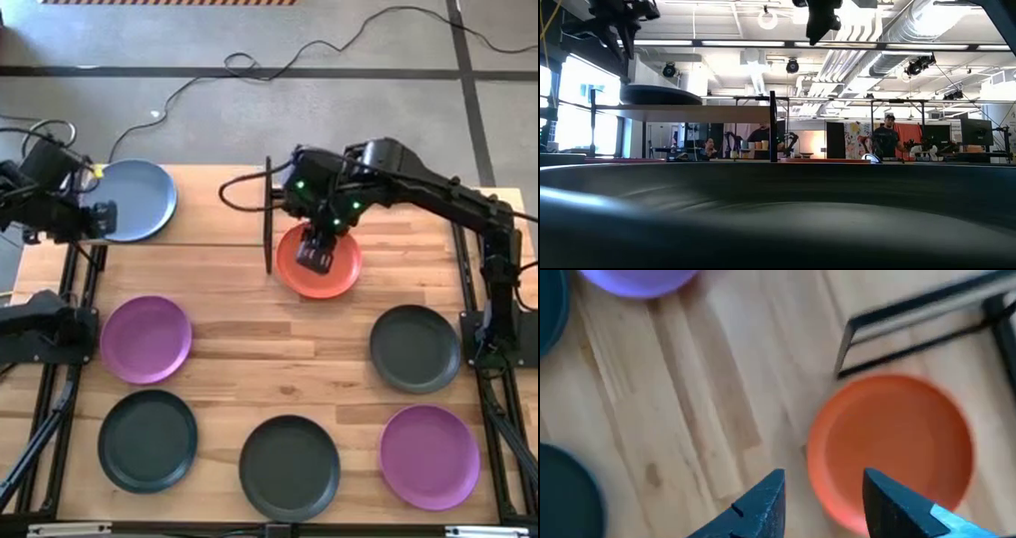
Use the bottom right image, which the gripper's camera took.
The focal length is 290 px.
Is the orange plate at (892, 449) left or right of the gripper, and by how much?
0.11 m to the right, more or less.
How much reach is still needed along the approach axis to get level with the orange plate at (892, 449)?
Looks like 0.24 m.
